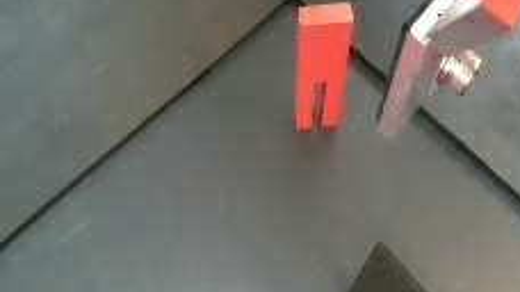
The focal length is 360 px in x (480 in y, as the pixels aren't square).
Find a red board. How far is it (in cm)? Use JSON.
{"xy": [325, 33], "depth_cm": 26.3}
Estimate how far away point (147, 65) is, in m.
0.33
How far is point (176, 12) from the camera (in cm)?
34.1
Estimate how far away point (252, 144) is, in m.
0.33
